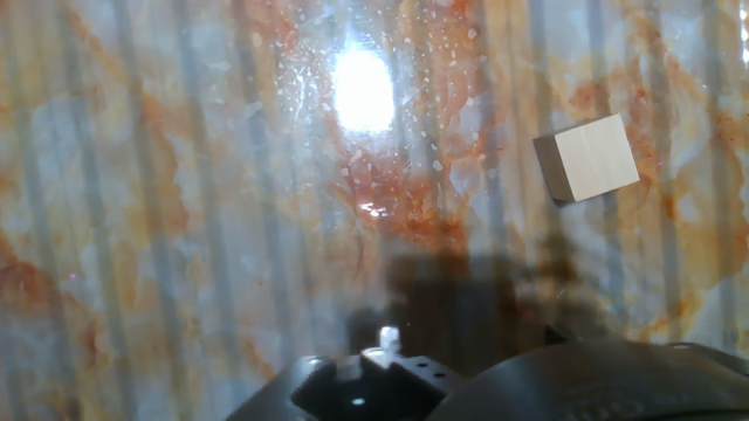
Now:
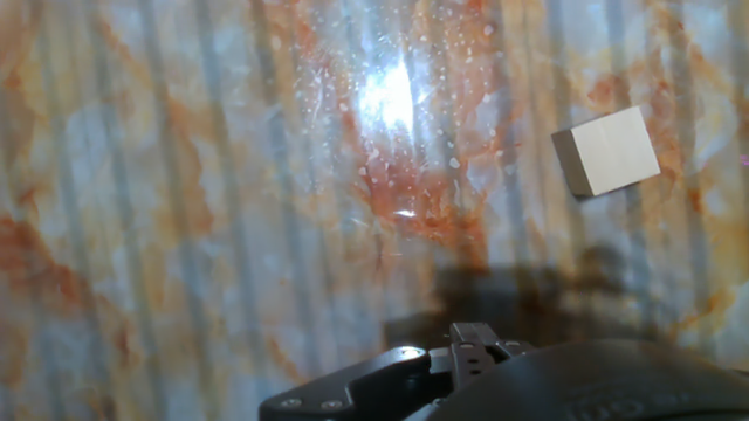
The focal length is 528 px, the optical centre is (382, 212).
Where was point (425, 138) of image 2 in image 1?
[408, 140]
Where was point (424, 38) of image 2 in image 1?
[408, 39]
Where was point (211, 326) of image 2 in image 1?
[185, 328]
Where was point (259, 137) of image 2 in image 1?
[238, 134]
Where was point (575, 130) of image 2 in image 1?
[558, 136]
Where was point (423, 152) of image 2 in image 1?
[406, 154]
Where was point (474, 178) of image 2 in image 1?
[457, 181]
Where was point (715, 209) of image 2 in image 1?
[688, 216]
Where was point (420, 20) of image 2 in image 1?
[404, 21]
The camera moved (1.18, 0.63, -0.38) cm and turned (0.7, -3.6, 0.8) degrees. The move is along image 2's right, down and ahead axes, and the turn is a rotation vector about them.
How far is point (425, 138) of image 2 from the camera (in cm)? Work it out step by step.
Same point in image 1: (408, 140)
Lens distortion: small
With the camera's turn undone = (408, 140) rotated by (-0.7, 3.6, -0.8) degrees = (440, 146)
Shift in x = 440 - 425 = 15 px
Pixels from centre = 440 - 382 = 58 px
Depth = (focal length × move right - pixels from centre × move ahead) / shift = (528 × 1.18 - 58 × (-0.38)) / 15 = (623.04 - (-22.04)) / 15 = 645.08 / 15 = 43.0 cm
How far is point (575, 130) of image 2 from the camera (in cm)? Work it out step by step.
Same point in image 1: (558, 136)
Lens distortion: small
With the camera's turn undone = (558, 136) rotated by (-0.7, 3.6, -0.8) degrees = (594, 138)
Shift in x = 594 - 575 = 19 px
Pixels from centre = 594 - 382 = 212 px
Depth = (focal length × move right - pixels from centre × move ahead) / shift = (528 × 1.18 - 212 × (-0.38)) / 19 = (623.04 - (-80.56)) / 19 = 703.6 / 19 = 37.0 cm
